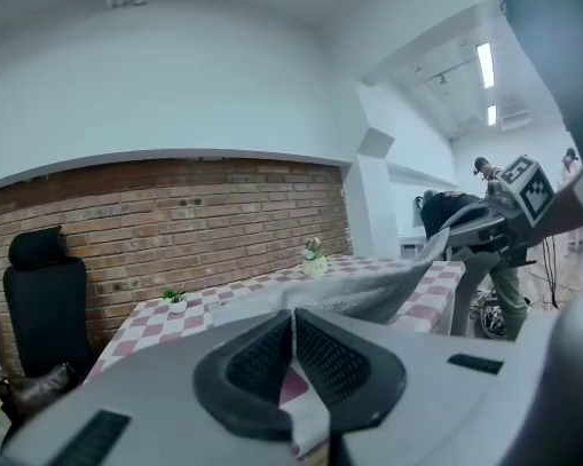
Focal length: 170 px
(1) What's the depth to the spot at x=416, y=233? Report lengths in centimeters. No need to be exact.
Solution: Approx. 153 cm
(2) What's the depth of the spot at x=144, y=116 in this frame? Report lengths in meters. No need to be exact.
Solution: Approx. 0.55 m
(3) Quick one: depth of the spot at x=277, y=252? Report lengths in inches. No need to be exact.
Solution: Approx. 40 in
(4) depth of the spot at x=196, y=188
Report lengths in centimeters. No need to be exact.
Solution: Approx. 81 cm
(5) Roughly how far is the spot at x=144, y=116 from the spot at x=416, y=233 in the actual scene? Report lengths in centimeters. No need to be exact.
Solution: Approx. 224 cm
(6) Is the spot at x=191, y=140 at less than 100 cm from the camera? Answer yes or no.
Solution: Yes
